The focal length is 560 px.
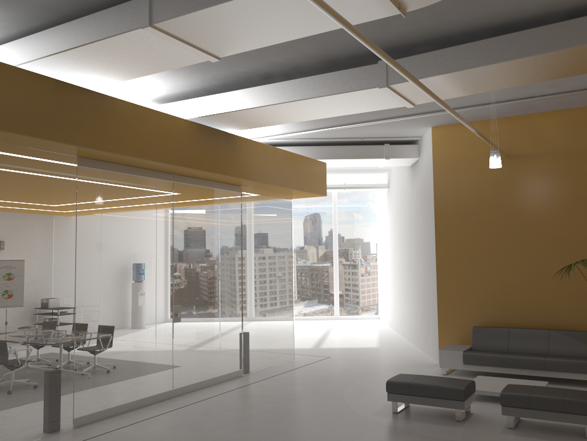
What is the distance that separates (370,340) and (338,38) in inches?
351

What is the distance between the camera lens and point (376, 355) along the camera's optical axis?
1151 cm

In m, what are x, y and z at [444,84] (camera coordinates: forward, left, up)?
(6.69, -1.80, 1.62)

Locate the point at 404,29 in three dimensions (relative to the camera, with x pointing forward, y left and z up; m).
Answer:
(6.23, -1.24, 2.12)

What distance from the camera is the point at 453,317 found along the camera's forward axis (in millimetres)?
10434

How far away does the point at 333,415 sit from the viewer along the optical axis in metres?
7.12

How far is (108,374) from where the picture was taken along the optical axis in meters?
7.24

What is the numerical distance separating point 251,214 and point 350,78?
3.89 meters

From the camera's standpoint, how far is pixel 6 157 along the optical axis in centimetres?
618

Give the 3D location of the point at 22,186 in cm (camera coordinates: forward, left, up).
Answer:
(633, 303, 38)

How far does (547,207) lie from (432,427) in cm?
500

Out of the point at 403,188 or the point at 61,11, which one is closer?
the point at 61,11

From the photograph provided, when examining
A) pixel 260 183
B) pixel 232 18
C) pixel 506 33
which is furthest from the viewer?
pixel 260 183

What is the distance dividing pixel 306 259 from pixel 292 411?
11.5 m

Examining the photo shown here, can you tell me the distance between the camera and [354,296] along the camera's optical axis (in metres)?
18.6

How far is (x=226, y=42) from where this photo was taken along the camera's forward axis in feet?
18.2

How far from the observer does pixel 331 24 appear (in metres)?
5.14

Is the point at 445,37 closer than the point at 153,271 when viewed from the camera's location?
Yes

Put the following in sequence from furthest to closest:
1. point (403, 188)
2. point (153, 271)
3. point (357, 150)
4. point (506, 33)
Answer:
point (403, 188) → point (357, 150) → point (153, 271) → point (506, 33)

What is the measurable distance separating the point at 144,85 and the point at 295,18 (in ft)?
12.4

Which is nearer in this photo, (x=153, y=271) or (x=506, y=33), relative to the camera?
(x=506, y=33)

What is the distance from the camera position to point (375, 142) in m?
12.2

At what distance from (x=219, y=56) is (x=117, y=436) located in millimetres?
4379
